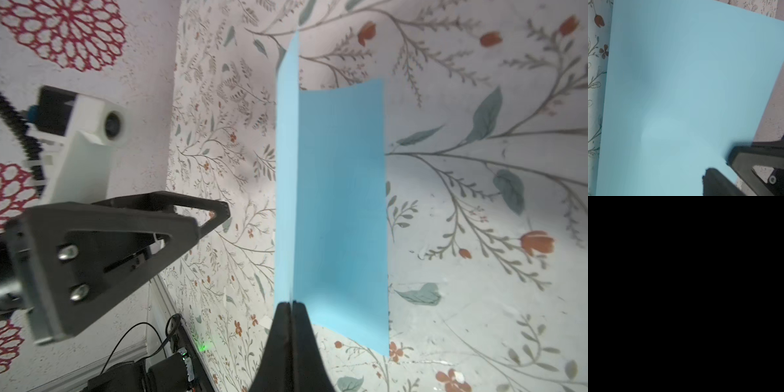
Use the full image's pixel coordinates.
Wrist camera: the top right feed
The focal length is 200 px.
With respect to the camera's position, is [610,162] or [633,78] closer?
[633,78]

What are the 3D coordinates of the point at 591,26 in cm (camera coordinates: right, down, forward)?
(-7.6, -5.4, 14.7)

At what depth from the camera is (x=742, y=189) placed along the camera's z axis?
368 mm

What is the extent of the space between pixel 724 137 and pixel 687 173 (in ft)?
0.121

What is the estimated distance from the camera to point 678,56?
123mm

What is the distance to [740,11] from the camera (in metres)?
0.131

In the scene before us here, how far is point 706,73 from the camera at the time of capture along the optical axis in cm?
13.7

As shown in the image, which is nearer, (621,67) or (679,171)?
(621,67)

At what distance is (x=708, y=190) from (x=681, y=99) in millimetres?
51

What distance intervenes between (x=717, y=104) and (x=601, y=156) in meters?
0.097

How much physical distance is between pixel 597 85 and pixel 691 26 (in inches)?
3.88

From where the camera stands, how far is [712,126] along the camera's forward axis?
0.160 m

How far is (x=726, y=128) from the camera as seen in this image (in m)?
0.168

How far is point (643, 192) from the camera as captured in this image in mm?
155

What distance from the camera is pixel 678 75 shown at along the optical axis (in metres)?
0.128

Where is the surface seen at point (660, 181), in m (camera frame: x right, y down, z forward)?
(-0.020, 0.057, 0.158)

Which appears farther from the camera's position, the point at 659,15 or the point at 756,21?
the point at 756,21
